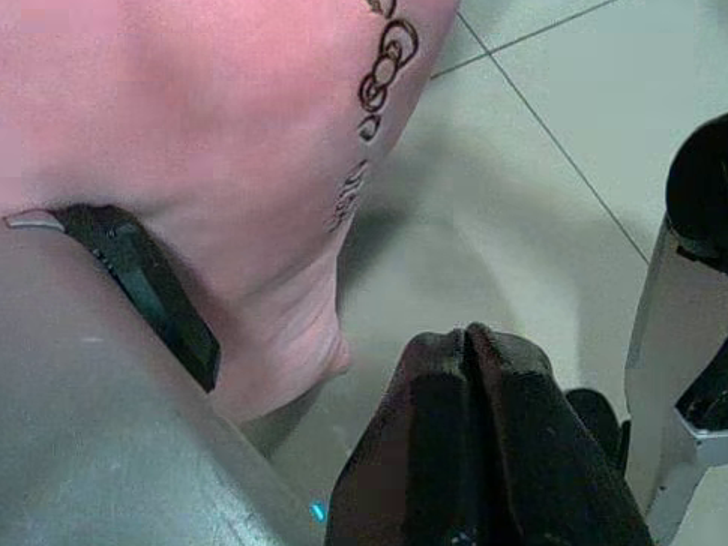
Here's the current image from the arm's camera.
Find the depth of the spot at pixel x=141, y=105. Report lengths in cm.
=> around 19.4 centimetres
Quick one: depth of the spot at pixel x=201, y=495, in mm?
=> around 109 millimetres
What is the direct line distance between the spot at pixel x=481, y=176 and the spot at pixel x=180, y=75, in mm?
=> around 485 millimetres
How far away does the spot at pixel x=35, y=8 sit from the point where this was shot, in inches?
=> around 6.6 inches
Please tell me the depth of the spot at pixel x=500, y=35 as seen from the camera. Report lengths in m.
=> around 0.715 metres
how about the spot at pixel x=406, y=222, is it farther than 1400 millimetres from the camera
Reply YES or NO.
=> NO
